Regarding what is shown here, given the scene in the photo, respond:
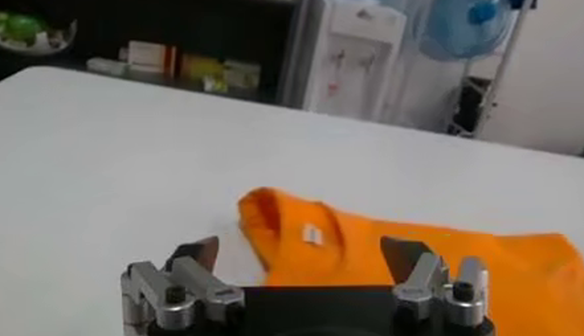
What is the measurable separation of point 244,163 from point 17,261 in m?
0.22

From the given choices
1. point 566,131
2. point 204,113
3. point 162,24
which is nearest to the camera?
point 204,113

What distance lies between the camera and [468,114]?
6.156 ft

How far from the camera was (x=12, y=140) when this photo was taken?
0.39 meters

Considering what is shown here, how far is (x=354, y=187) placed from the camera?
1.457 feet

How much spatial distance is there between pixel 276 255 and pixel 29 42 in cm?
153.9

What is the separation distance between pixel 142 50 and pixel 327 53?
72.4 cm

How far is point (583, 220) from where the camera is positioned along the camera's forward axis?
0.48 meters

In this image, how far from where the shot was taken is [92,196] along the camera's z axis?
34.1cm

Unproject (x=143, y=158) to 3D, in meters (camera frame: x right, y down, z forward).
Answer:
(-0.141, -0.010, 0.411)

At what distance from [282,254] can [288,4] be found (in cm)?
134.8

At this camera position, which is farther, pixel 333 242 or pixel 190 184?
pixel 190 184

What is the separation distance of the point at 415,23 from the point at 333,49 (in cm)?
36.2

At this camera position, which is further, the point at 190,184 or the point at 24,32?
the point at 24,32

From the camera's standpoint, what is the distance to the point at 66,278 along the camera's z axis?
0.26 metres

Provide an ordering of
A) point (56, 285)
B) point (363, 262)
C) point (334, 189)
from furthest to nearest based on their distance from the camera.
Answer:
point (334, 189)
point (363, 262)
point (56, 285)

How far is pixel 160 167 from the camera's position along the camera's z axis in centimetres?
40.2

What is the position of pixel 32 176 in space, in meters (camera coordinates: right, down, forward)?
(-0.209, 0.007, 0.346)

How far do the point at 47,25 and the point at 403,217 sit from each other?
1.73 meters

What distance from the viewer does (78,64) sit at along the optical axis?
1.59 m

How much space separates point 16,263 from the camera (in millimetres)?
265

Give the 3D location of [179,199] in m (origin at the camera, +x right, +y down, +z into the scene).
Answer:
(-0.094, 0.026, 0.362)
